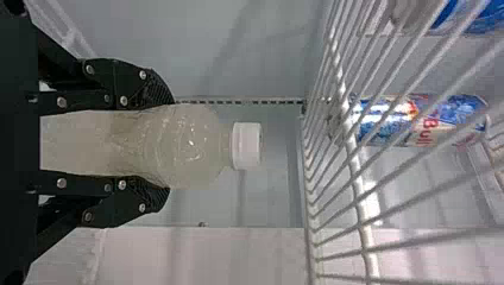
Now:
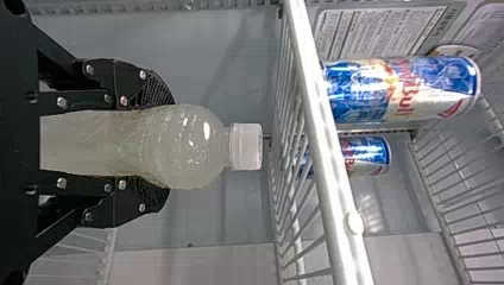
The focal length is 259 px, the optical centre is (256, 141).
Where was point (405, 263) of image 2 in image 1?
[471, 265]
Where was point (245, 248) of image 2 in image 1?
[269, 233]
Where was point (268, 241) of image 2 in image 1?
[297, 226]
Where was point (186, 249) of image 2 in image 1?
[196, 230]
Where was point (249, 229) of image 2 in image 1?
[272, 211]
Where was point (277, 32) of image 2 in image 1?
out of view
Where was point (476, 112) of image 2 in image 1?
out of view
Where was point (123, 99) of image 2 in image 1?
moved
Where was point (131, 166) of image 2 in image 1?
moved
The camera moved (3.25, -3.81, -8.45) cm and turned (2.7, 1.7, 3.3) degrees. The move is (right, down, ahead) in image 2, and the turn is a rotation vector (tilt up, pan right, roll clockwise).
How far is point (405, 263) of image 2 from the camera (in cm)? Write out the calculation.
Match in image 1: (471, 265)
Lens distortion: small
Without the rotation = (471, 265) rotated by (-2.7, -1.7, -3.3) degrees = (470, 265)
Parallax in x = 470 - 405 = 65 px
Pixels from centre = 470 - 256 = 214 px
Depth = (focal length * move right - pixels from centre * move ahead) / parallax = (259 * 3.25 - 214 * (-8.45)) / 65 = (841.75 - (-1808.3)) / 65 = 2650.05 / 65 = 40.8 cm
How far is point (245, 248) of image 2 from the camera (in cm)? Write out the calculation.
Match in image 1: (269, 233)
Lens distortion: small
Without the rotation = (269, 233) rotated by (-2.7, -1.7, -3.3) degrees = (267, 246)
Parallax in x = 267 - 245 = 22 px
Pixels from centre = 267 - 256 = 11 px
Depth = (focal length * move right - pixels from centre * move ahead) / parallax = (259 * 3.25 - 11 * (-8.45)) / 22 = (841.75 - (-92.95)) / 22 = 934.7 / 22 = 42.5 cm
